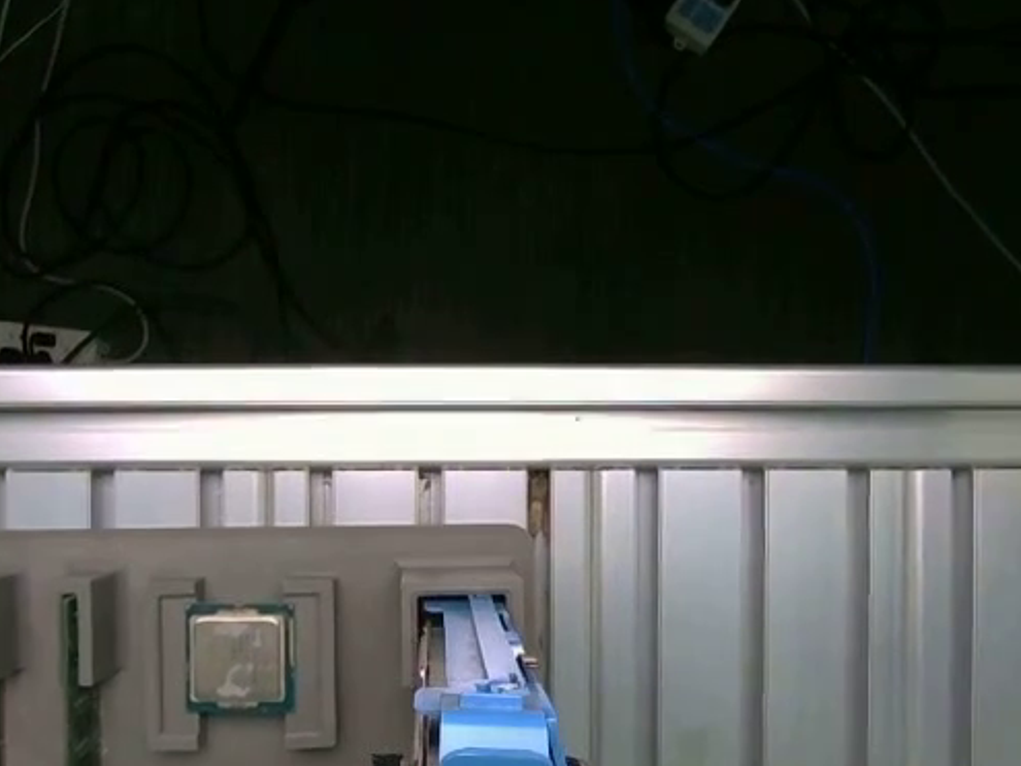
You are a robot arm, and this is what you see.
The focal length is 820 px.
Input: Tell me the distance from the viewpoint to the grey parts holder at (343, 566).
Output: 290 mm.
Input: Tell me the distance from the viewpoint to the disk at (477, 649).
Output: 193 mm.
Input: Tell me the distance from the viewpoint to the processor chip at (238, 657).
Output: 277 mm.
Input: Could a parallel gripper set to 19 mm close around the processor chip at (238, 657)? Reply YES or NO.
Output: NO.
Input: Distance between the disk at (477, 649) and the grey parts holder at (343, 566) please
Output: 106 mm.
